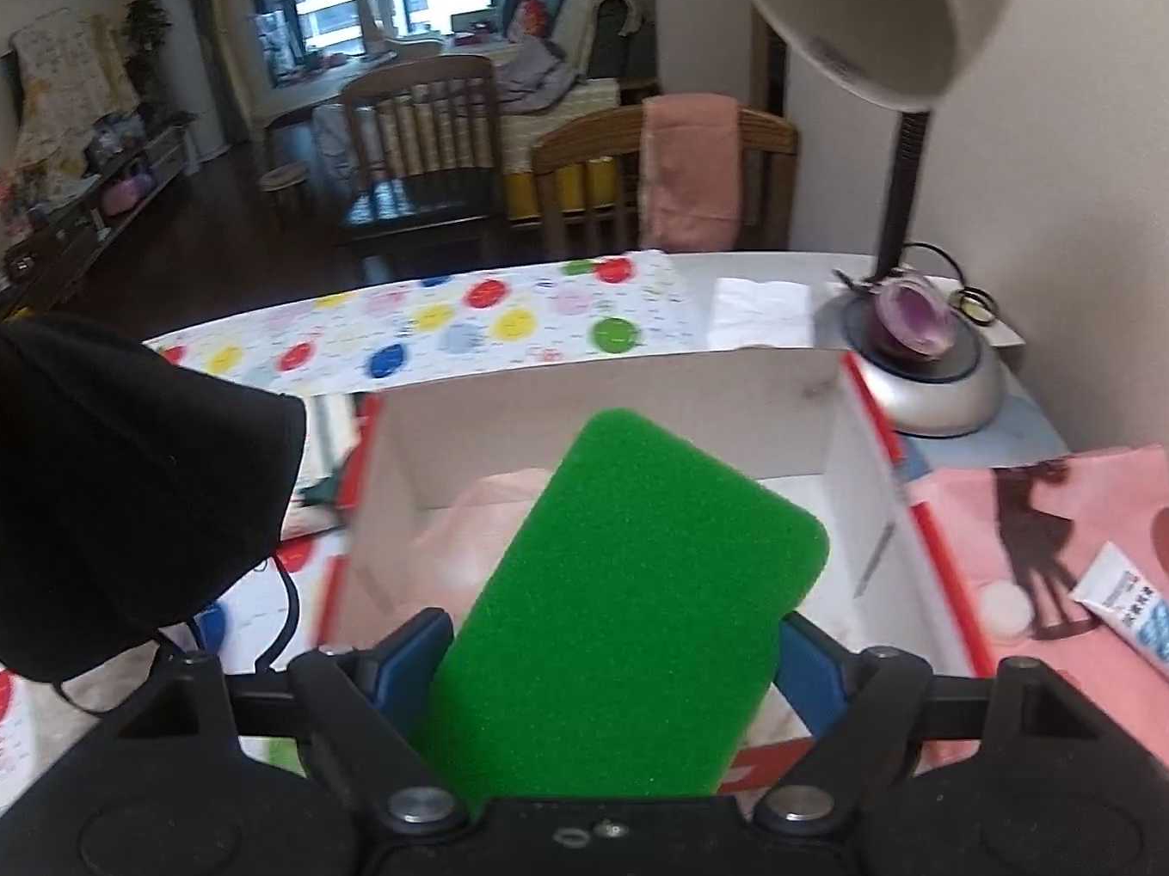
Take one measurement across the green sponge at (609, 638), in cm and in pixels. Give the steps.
Physical span ≈ 6.4 cm
Edge pixels: (492, 575), (752, 716)
Span in the image = √((752 − 492)² + (716 − 575)²) = 296 px
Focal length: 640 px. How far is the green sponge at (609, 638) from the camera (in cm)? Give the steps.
Distance = focal length × physical span ÷ span in the image = 640 × 6.4 ÷ 296 = 13.8 cm
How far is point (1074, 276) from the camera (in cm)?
42.6
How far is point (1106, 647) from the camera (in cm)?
29.9
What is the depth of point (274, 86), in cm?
363.5
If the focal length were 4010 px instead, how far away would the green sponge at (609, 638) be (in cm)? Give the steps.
Distance = focal length × physical span ÷ span in the image = 4010 × 6.4 ÷ 296 = 86.7 cm
